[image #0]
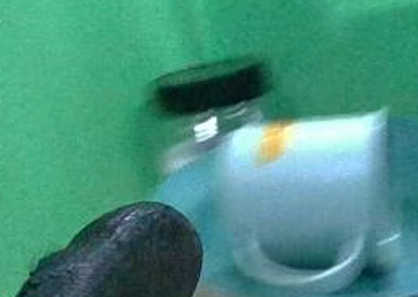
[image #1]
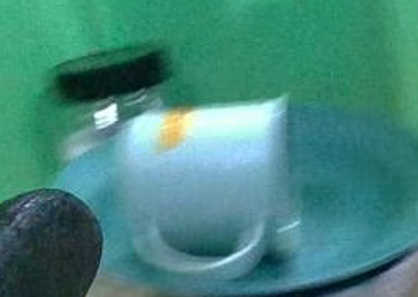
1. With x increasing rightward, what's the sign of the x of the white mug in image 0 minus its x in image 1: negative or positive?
positive
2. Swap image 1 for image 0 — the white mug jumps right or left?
right
